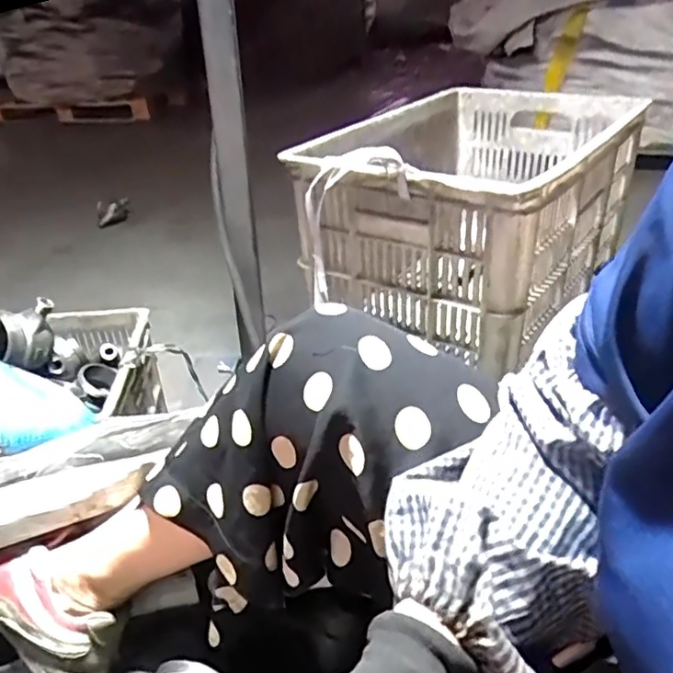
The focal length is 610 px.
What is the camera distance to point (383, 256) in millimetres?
734

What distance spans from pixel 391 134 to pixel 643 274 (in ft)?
2.269

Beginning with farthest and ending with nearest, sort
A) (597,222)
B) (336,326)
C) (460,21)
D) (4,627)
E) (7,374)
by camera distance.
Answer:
(460,21) → (597,222) → (7,374) → (4,627) → (336,326)

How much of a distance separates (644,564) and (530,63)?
99.16 inches

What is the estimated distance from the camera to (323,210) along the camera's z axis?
730mm

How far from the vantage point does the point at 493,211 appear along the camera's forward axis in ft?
1.971

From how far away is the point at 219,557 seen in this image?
0.485 meters

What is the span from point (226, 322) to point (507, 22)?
1.758 metres

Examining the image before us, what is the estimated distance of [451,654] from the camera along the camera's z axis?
27.3 cm

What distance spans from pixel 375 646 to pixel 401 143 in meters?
0.785

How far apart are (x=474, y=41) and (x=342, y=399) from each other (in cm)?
259.6

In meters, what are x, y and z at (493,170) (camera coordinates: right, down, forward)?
(0.273, -0.289, 1.064)

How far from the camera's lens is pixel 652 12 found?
1872 mm

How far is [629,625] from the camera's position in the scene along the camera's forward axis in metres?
0.230

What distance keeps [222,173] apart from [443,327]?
1.634ft

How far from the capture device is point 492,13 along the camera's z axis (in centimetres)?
252.2

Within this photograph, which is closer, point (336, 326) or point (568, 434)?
point (568, 434)

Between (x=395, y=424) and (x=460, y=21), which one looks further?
(x=460, y=21)

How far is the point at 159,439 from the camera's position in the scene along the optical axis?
2.397 feet

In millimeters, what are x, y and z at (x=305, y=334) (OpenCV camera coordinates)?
(-22, -2, 439)

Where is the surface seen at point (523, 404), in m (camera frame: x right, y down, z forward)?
(0.106, 0.039, 0.345)

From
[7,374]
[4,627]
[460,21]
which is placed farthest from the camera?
[460,21]

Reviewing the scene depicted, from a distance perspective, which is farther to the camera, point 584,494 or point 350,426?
point 350,426
